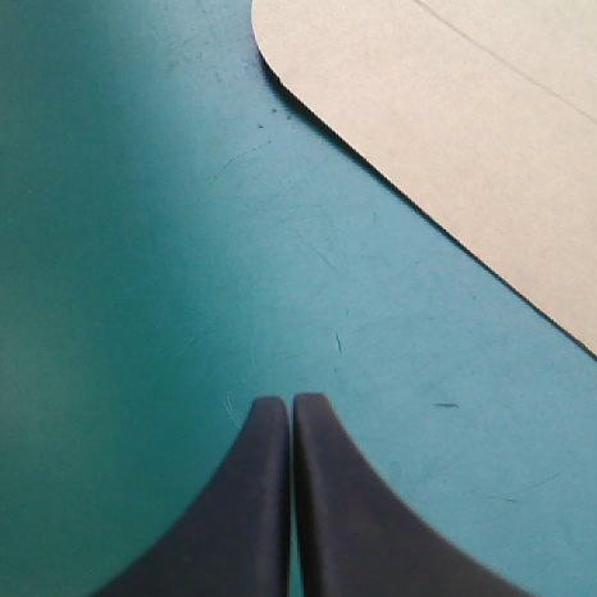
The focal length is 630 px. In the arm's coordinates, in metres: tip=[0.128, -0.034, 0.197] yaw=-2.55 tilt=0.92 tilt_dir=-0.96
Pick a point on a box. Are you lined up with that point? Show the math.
Box: pixel (518, 142)
Where the gripper would land, going straight down: (302, 557)
Error right in the image ≈ 0.117 m
Error up in the image ≈ 0.191 m
Image right, in the arm's axes = (cos(yaw), sin(yaw)) = (cos(-2.55), sin(-2.55)) = (-0.830, -0.558)
Image up, in the arm's axes = (-sin(yaw), cos(yaw)) = (0.558, -0.830)
Move = error right * image right + error up * image up = 0.117 * (-0.830, -0.558) + 0.191 * (0.558, -0.830) = (0.009, -0.224) m
New position = tip + move = (0.128, -0.034) + (0.009, -0.224) = (0.137, -0.258) m
Distance to move = sqrt(0.009^2 + (-0.224)^2) = 0.224 m
Lined up (within 0.02 m)? 0.224 >= 0.02, so no
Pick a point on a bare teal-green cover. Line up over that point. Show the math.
Bare teal-green cover: pixel (71, 256)
Where the gripper would land, going straight down: (302, 557)
Error right in the image ≈ -0.110 m
Error up in the image ≈ 0.141 m
Image right, in the arm's axes = (cos(yaw), sin(yaw)) = (cos(-2.55), sin(-2.55)) = (-0.830, -0.558)
Image up, in the arm's axes = (-sin(yaw), cos(yaw)) = (0.558, -0.830)
Move = error right * image right + error up * image up = -0.110 * (-0.830, -0.558) + 0.141 * (0.558, -0.830) = (0.170, -0.056) m
New position = tip + move = (0.128, -0.034) + (0.170, -0.056) = (0.298, -0.090) m
Distance to move = sqrt(0.170^2 + (-0.056)^2) = 0.179 m
Lined up before the move (within 0.02 m)? 0.179 >= 0.02, so no
